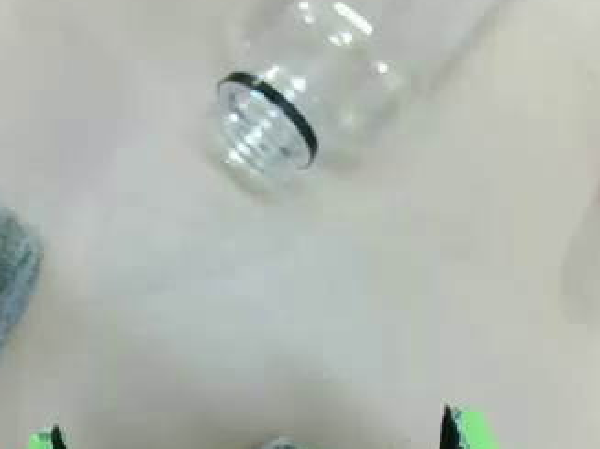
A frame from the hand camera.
> Work out how far pixel <331, 382> is from the tabletop at <200, 286>.
6.3 centimetres
> How much distance lies between pixel <263, 433> and pixel <410, 393>, point to point?
6.2 centimetres
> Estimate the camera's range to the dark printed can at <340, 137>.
No dark printed can in this image
> how far is it pixel <333, 334> to pixel <362, 222>
4.7 centimetres
